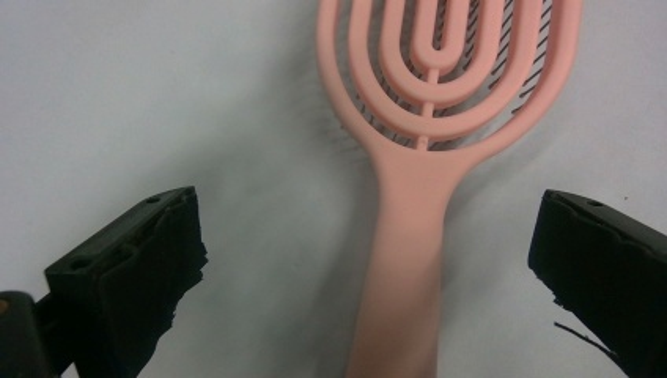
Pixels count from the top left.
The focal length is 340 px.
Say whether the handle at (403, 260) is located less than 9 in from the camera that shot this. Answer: yes
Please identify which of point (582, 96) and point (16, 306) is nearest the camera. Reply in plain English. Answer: Point (16, 306), it seems.
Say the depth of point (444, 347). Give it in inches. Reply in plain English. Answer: Maybe 4.7 in.
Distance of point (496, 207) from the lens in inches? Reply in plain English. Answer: Point (496, 207) sits about 4.8 in away.
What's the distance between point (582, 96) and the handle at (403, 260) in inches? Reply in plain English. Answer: They're about 3.7 in apart.
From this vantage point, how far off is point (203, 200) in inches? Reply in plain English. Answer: Its depth is about 5.1 in.
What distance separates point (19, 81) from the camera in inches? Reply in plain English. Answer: Its depth is about 5.6 in.
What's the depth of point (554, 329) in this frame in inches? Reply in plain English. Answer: Point (554, 329) sits about 4.6 in away.
